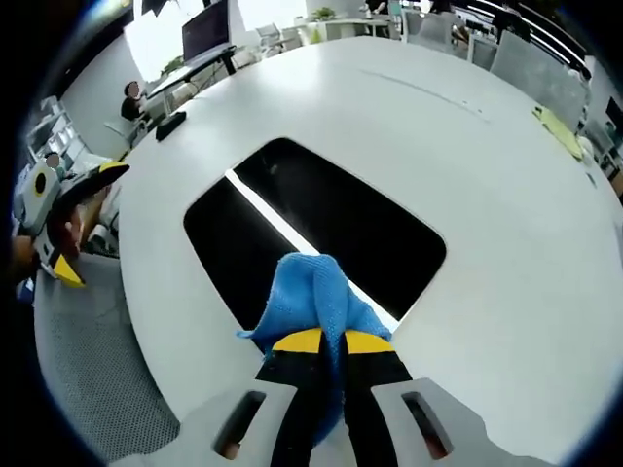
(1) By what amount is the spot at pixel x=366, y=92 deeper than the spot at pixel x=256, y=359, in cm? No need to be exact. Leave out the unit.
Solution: 15
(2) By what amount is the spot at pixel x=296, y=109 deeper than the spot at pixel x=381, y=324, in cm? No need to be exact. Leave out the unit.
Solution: 16
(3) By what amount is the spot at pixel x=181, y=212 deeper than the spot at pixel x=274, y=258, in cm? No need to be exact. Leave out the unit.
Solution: 5
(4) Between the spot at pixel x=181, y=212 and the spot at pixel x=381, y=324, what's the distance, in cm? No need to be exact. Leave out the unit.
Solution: 25
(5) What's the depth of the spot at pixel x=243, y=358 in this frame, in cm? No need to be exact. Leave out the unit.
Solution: 13
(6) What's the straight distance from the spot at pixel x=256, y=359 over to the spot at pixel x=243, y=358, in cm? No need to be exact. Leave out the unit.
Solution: 1
